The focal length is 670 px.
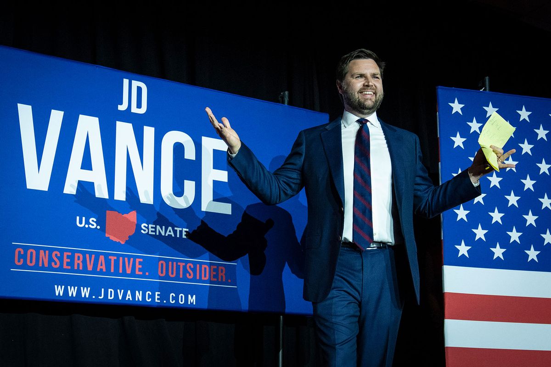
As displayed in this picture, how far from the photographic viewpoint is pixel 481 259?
129 inches

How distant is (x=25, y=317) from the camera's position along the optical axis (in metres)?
2.80

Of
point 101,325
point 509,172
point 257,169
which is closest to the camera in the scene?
point 257,169

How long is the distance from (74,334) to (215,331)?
706mm

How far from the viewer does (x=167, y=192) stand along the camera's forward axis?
3.02 metres

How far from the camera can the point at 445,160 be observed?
3.40m

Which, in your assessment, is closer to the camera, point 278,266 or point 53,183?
point 53,183

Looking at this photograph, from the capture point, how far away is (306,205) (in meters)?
3.44

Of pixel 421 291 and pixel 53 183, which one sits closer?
pixel 53 183

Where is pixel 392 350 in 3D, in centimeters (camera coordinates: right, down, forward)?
(41, 58, 233)

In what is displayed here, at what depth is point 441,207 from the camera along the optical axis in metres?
2.59

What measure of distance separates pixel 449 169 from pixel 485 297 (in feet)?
2.16

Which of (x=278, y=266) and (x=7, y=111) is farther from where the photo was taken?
(x=278, y=266)

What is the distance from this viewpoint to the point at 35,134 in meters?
2.74

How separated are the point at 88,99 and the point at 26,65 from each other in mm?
283

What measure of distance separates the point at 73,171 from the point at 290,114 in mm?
1193

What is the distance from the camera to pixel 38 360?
279cm

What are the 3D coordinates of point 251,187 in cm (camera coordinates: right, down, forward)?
(-8, 1, 238)

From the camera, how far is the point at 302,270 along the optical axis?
3.31 metres

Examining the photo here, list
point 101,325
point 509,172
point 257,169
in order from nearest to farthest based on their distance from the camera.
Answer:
point 257,169 → point 101,325 → point 509,172

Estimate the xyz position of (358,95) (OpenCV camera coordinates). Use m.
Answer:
(0.33, -0.35, 2.64)

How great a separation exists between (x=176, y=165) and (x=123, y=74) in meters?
0.47

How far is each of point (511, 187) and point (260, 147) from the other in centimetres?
132
